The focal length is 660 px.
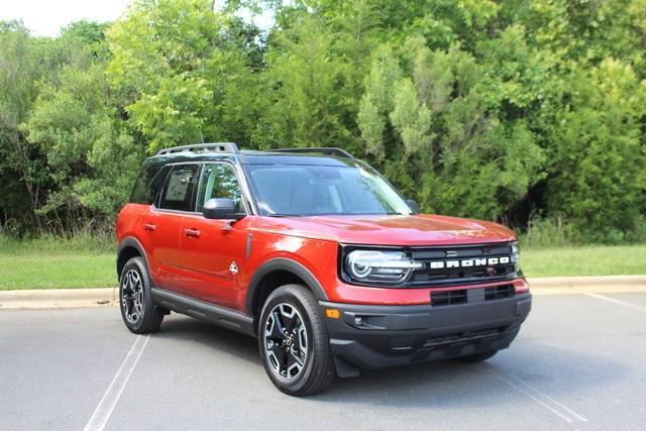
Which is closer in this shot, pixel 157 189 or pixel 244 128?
pixel 157 189

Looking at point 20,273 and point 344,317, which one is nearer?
point 344,317

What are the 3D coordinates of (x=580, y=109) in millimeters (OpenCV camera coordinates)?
(6067, -2493, 15516)

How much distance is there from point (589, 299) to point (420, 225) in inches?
207

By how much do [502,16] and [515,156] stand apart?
20.4 feet

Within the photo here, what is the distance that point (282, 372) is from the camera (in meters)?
5.11

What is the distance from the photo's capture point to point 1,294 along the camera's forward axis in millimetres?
8930

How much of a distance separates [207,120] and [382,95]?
13.4 feet

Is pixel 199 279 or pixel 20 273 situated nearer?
pixel 199 279

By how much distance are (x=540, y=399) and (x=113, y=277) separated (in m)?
7.04

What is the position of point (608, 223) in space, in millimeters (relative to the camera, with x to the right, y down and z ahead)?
(6755, 191, 15625)

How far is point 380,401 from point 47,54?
14.5 m

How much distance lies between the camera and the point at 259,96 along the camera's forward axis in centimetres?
1545

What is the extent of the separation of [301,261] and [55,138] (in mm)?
10867

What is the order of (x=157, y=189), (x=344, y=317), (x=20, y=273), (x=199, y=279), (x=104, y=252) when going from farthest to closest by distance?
1. (x=104, y=252)
2. (x=20, y=273)
3. (x=157, y=189)
4. (x=199, y=279)
5. (x=344, y=317)

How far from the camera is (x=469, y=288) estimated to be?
15.8 feet

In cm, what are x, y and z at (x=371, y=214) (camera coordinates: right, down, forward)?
(44, -1, 592)

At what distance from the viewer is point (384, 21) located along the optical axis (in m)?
18.0

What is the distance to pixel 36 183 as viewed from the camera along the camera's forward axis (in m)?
15.3

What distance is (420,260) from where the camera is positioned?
184 inches

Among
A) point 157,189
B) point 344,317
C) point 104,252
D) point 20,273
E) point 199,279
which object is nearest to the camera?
point 344,317

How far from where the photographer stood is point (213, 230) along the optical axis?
591cm

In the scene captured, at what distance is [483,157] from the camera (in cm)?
1498
